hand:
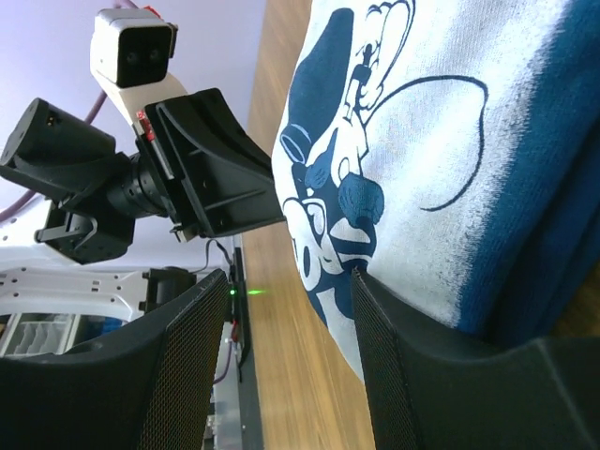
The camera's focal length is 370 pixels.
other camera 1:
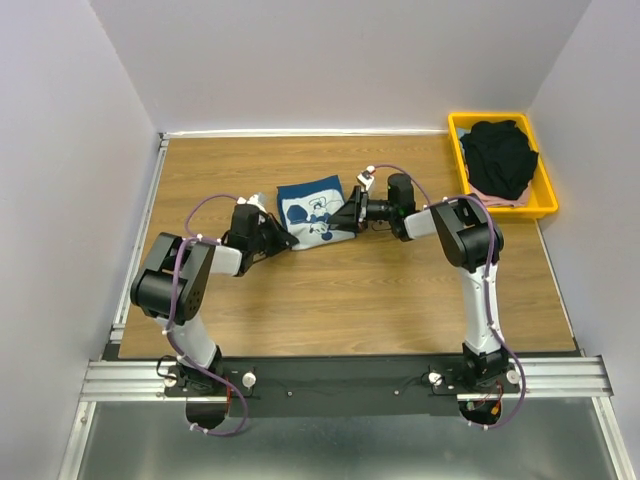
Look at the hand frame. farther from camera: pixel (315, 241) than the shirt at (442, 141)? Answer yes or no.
yes
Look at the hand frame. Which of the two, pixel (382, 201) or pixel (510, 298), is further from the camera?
pixel (382, 201)
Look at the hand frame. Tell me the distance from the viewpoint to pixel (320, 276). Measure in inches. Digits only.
6.4
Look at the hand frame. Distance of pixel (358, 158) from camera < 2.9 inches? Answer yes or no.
no
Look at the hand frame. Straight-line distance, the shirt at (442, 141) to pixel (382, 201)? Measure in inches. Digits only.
1.2
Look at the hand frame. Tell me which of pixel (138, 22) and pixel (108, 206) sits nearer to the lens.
pixel (138, 22)
